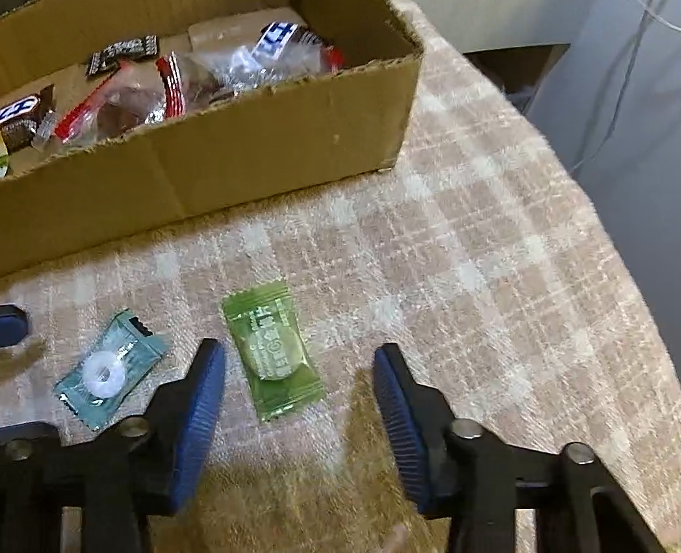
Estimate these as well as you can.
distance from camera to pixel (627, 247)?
54.3 cm

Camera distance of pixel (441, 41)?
22.8 cm

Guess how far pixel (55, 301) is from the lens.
14.0 cm

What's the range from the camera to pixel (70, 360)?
13.1 cm

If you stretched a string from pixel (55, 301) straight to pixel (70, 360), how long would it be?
2.9 cm

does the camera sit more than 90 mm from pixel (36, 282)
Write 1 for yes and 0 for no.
1

